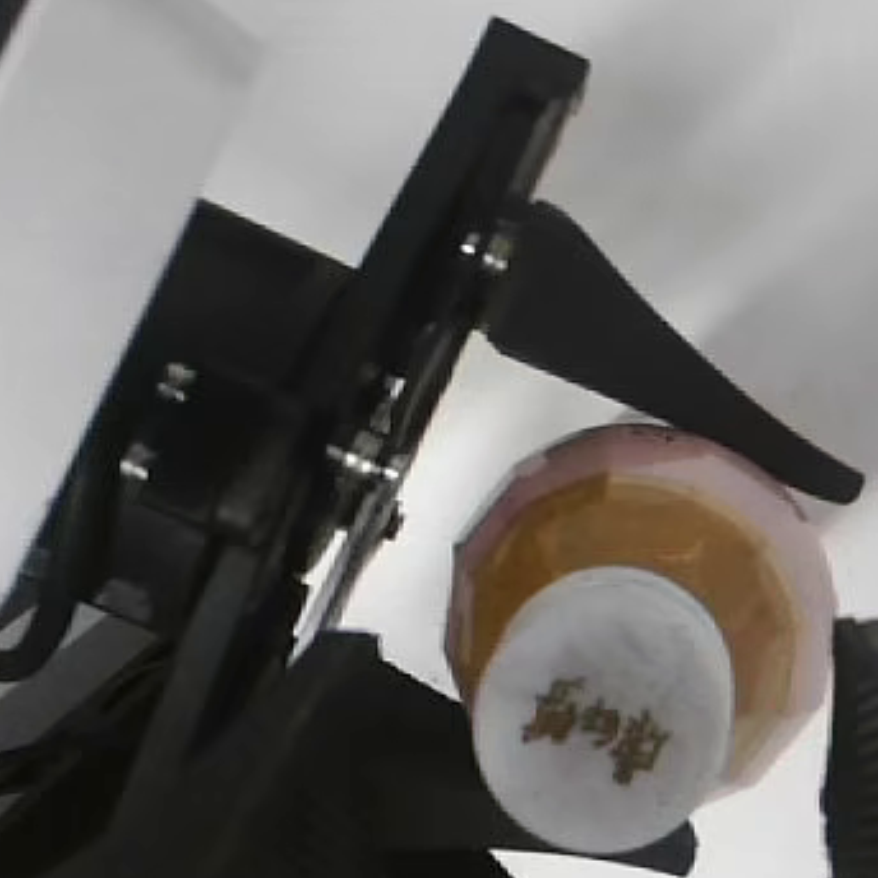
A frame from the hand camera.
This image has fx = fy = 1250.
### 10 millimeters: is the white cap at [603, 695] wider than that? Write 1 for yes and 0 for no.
1

